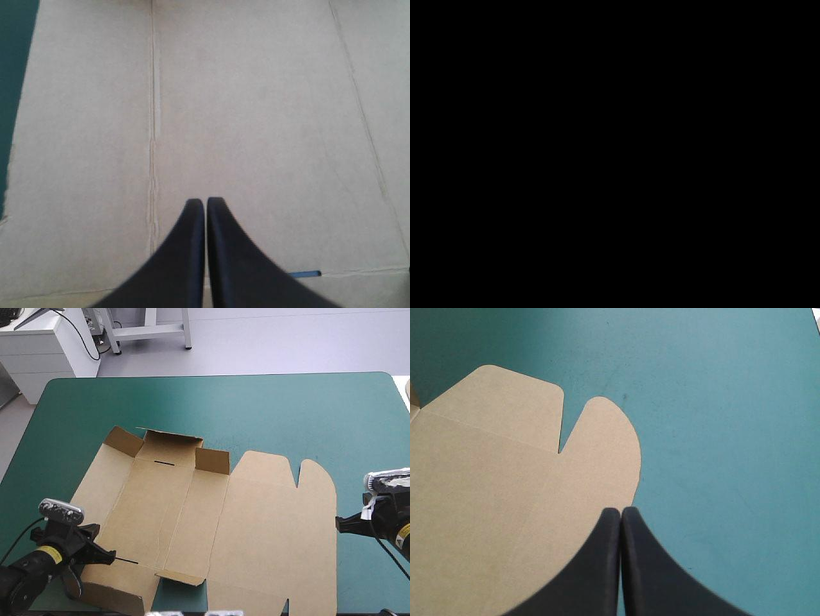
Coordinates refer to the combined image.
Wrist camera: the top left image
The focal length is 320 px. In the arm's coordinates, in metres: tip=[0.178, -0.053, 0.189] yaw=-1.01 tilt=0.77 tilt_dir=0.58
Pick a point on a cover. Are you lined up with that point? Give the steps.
Cover: pixel (89, 128)
Where the gripper would land if it went straight down: (209, 247)
Error right in the image ≈ -0.100 m
Error up in the image ≈ 0.100 m
Image right, in the arm's axes = (cos(yaw), sin(yaw)) = (cos(-1.01), sin(-1.01)) = (0.532, -0.847)
Image up, in the arm's axes = (-sin(yaw), cos(yaw)) = (0.847, 0.532)
Move = error right × image right + error up × image up = -0.100 × (0.532, -0.847) + 0.100 × (0.847, 0.532) = (0.031, 0.138) m
Goal = tip + move = (0.178, -0.053) + (0.031, 0.138) = (0.209, 0.085) m
Distance to move = √(0.031² + 0.138²) = 0.141 m
Lined up (within 0.02 m)? 0.141 ≥ 0.02, so no
